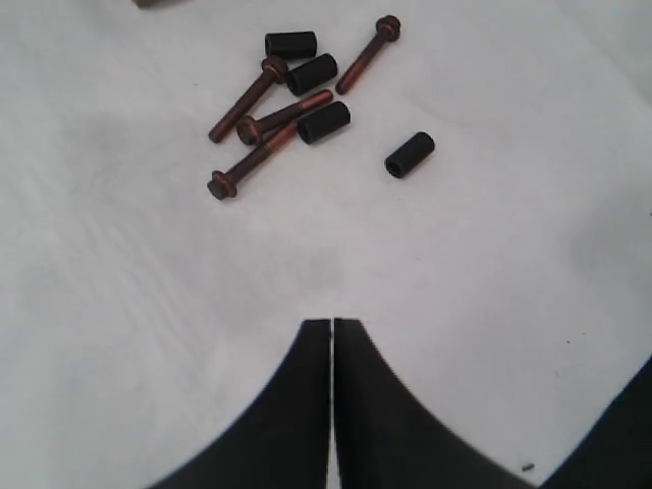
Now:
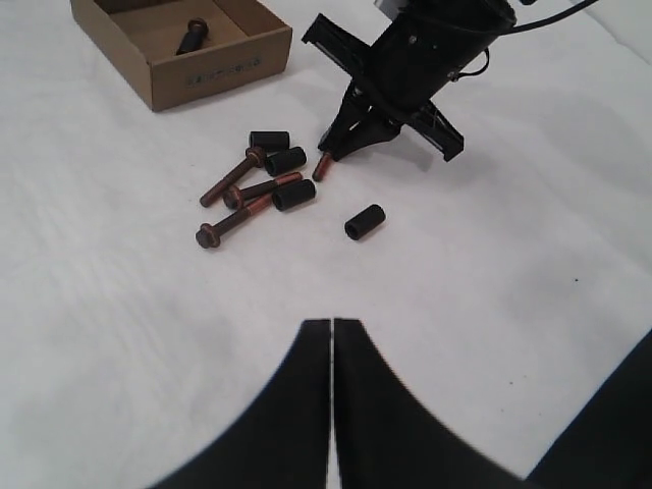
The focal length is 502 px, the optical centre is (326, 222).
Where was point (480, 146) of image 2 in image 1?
[554, 36]
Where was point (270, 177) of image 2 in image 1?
[293, 98]
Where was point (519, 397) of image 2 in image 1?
[577, 361]
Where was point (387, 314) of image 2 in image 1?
[433, 270]
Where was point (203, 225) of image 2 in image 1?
[214, 173]
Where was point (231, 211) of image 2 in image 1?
[248, 148]
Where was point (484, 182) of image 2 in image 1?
[556, 89]
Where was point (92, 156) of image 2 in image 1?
[70, 78]
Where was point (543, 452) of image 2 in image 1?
[598, 421]
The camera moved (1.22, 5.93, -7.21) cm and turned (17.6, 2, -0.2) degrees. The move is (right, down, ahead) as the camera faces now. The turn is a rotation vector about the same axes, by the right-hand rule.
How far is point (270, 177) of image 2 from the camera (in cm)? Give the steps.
In image 1: (293, 98)
Lens distortion: small
Without the rotation = (293, 98) rotated by (-17.6, -2, 0.2) degrees = (277, 254)
Shift in y = 254 - 177 = 77 px
Pixels from centre = 254 - 222 = 32 px
Depth = (focal length * move down - pixels from centre * move ahead) / shift = (502 * 5.93 - 32 * (-7.21)) / 77 = (2976.86 - (-230.72)) / 77 = 3207.58 / 77 = 41.7 cm
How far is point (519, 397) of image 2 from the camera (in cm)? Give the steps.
In image 1: (577, 361)
Lens distortion: small
Without the rotation = (577, 361) rotated by (-17.6, -2, 0.2) degrees = (590, 545)
Shift in y = 545 - 397 = 148 px
Pixels from centre = 545 - 222 = 323 px
Depth = (focal length * move down - pixels from centre * move ahead) / shift = (502 * 5.93 - 323 * (-7.21)) / 148 = (2976.86 - (-2328.83)) / 148 = 5305.69 / 148 = 35.8 cm
